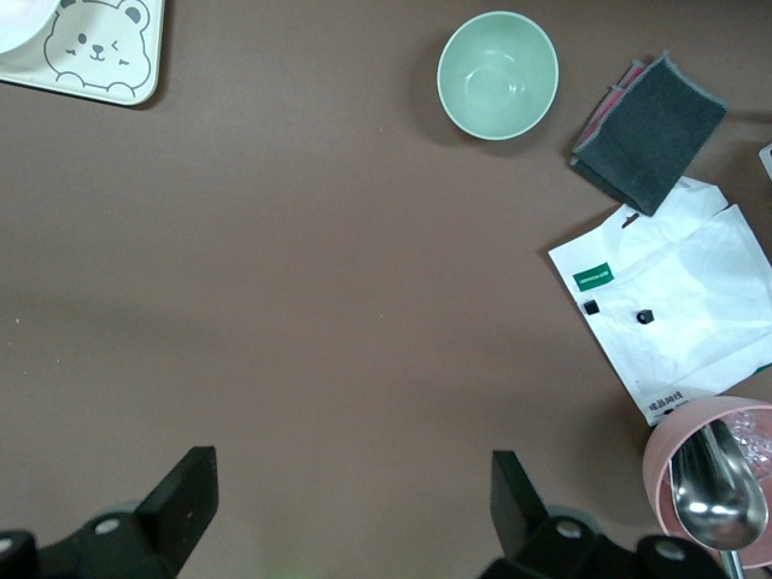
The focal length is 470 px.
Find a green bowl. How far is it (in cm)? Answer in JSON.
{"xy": [497, 71], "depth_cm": 50.0}
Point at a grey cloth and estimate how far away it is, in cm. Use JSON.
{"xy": [649, 135], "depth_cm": 50.8}
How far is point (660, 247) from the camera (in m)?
0.54
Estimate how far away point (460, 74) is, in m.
0.50
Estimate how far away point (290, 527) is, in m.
0.62
